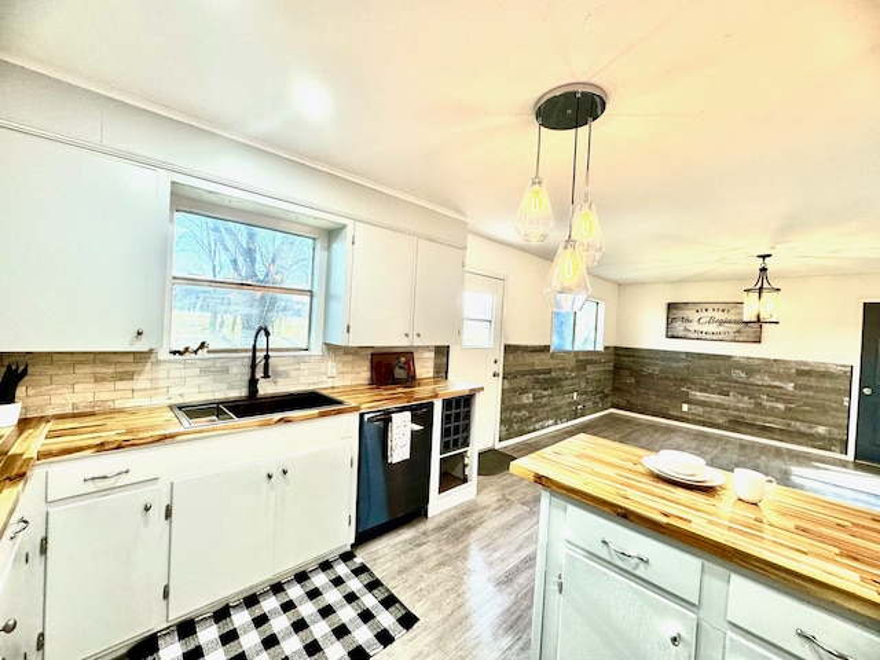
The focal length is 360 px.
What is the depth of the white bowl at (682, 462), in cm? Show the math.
Endpoints: (658, 457), (707, 468)
Actual size ≈ 19.5 cm
Apparent size = √((707 − 658)² + (468 − 457)²) = 50 px
Depth = focal length × actual size / apparent size = 360 × 19.5 / 50 = 140.4 cm
